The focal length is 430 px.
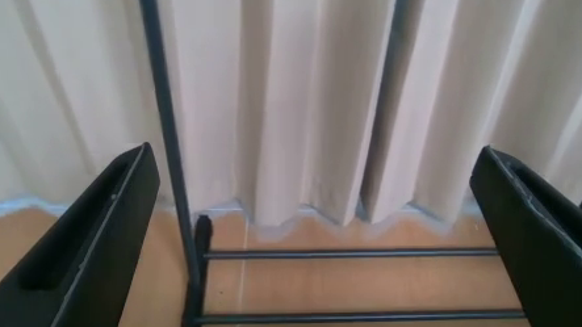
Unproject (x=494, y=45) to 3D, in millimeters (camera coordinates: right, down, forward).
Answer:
(375, -217, 800)

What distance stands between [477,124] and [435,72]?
0.15m

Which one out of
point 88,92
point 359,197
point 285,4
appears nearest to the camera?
point 285,4

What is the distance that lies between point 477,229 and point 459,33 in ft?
1.70

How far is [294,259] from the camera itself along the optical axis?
101.3cm

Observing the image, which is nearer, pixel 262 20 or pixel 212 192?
pixel 262 20

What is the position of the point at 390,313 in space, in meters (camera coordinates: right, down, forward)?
(0.210, 0.315, 0.894)

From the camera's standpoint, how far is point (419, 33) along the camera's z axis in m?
0.77

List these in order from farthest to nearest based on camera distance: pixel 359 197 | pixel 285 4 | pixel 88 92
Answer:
pixel 359 197
pixel 88 92
pixel 285 4

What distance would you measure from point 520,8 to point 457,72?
0.16 m

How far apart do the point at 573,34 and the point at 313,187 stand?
0.61m

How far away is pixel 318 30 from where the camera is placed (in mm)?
831

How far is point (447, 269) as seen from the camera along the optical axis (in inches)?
39.19

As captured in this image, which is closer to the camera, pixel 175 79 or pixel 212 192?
pixel 175 79

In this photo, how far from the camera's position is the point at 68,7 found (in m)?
0.78

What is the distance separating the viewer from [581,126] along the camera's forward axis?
1.01 m

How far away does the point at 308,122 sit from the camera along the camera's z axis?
0.95 meters

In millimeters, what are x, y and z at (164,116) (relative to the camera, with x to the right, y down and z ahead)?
(-190, -71, 652)

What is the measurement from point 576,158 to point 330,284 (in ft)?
2.22

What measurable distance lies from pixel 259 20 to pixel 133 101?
0.35 metres

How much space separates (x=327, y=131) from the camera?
95.5cm

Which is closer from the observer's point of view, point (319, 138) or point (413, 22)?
point (413, 22)

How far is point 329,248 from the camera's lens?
104.3cm
